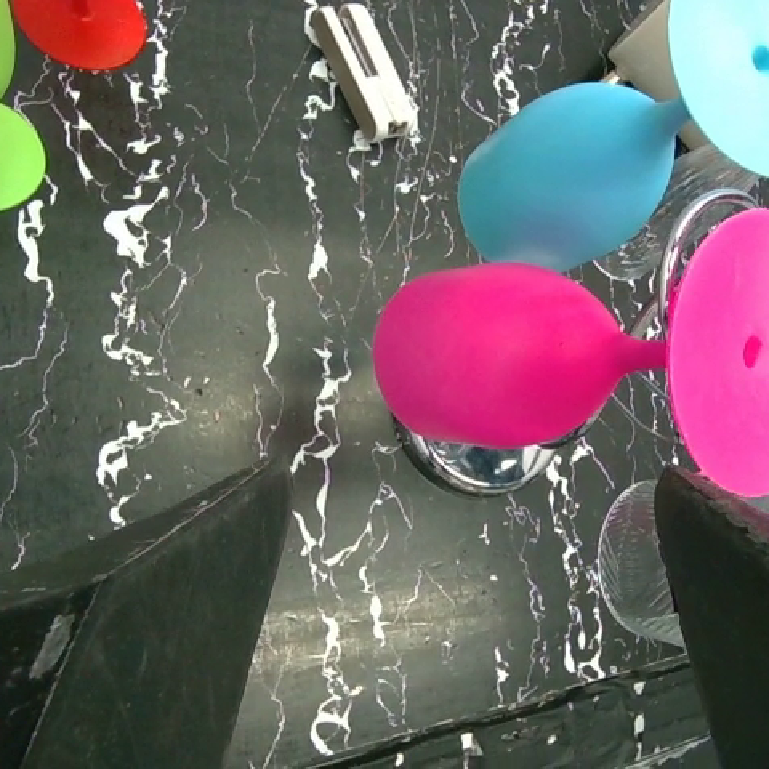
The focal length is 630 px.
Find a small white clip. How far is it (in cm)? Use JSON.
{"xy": [348, 39], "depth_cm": 47.8}
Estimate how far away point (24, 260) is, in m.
0.38
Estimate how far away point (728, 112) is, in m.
0.18
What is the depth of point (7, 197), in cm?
37.6
